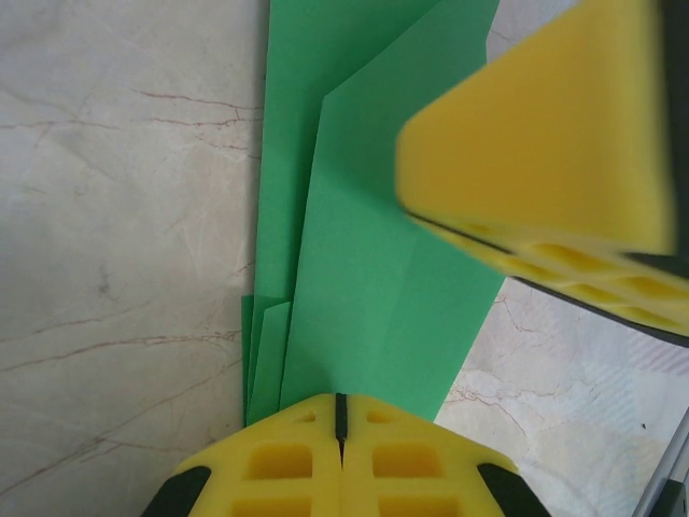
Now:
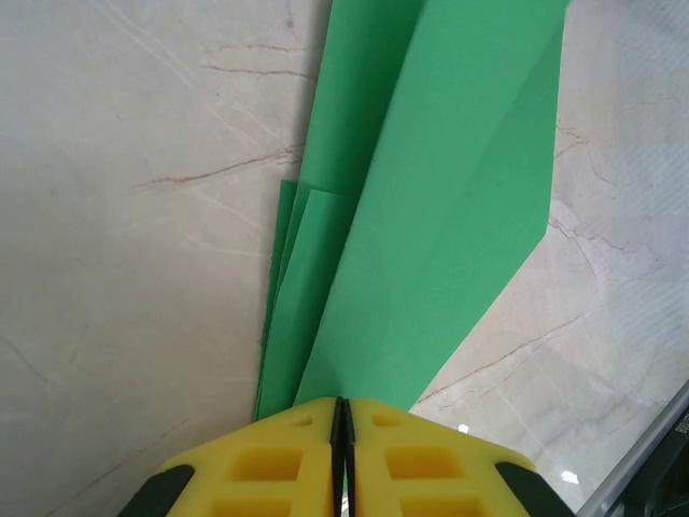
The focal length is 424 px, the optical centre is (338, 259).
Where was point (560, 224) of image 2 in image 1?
[479, 395]
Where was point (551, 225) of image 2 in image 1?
[469, 399]
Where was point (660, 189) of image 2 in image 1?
[588, 318]
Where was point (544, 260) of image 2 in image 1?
hidden
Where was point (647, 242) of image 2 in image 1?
[580, 376]
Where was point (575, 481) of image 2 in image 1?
out of view
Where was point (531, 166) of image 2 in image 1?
[439, 347]
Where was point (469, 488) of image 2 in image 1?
on the gripper
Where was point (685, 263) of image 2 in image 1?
[622, 382]
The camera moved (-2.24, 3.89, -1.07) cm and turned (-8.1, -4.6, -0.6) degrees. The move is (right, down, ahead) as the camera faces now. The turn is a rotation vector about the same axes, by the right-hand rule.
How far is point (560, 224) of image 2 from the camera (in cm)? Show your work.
Match in image 1: (479, 395)
Lens distortion: small
Corrected for the turn = (479, 395) rotated by (8.1, 4.6, 0.6) degrees = (511, 336)
Parallax in y = 336 - 224 = 112 px
Pixels from centre = 336 - 259 = 77 px
Depth = (focal length * move down - pixels from centre * move ahead) / parallax = (424 * 3.89 - 77 * (-1.07)) / 112 = (1649.36 - (-82.39)) / 112 = 1731.75 / 112 = 15.5 cm
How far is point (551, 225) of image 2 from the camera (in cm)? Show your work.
Match in image 1: (469, 399)
Lens distortion: small
Corrected for the turn = (469, 399) rotated by (8.1, 4.6, 0.6) degrees = (501, 339)
Parallax in y = 339 - 225 = 114 px
Pixels from centre = 339 - 259 = 80 px
Depth = (focal length * move down - pixels from centre * move ahead) / parallax = (424 * 3.89 - 80 * (-1.07)) / 114 = (1649.36 - (-85.6)) / 114 = 1734.96 / 114 = 15.2 cm
